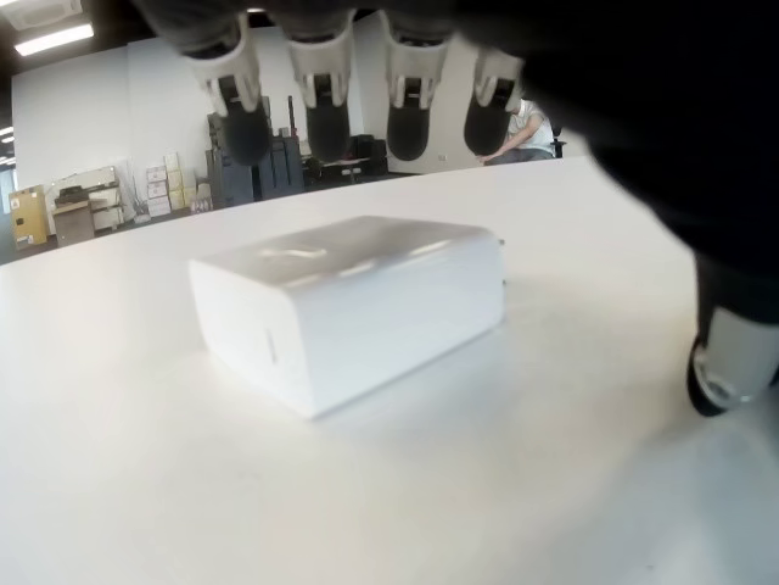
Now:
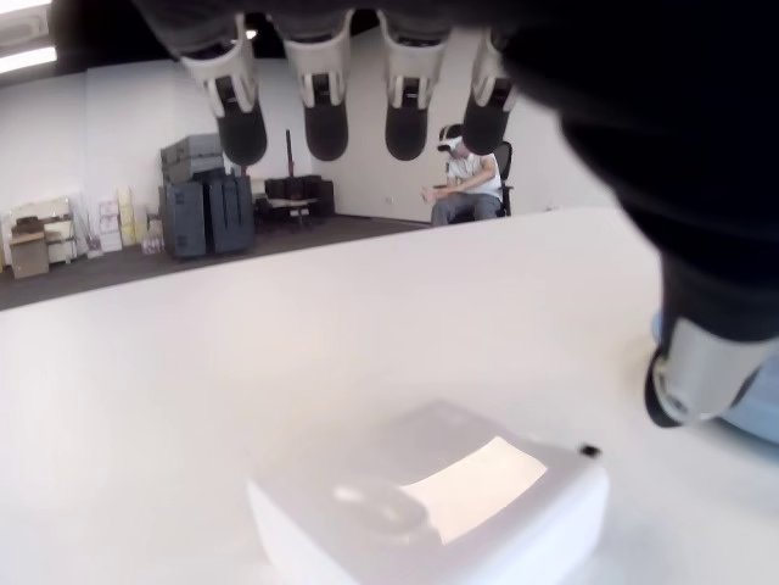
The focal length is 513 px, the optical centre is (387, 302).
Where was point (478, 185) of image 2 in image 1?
[528, 141]
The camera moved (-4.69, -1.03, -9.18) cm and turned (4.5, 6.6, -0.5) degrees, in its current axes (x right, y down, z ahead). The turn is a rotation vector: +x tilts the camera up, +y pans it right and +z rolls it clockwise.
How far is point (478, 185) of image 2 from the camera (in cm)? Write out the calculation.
In image 1: (528, 141)
Lens distortion: too large to triangulate
Estimated depth: about 392.1 cm
